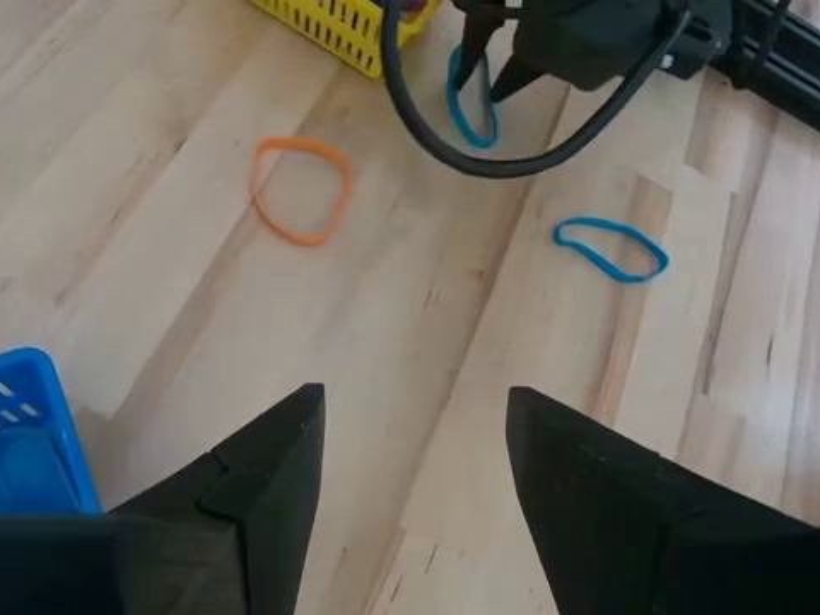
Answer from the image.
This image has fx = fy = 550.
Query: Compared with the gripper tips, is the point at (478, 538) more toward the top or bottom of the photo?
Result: Bottom
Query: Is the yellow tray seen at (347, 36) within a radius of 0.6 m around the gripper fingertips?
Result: Yep
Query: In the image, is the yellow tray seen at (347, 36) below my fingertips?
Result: Nope
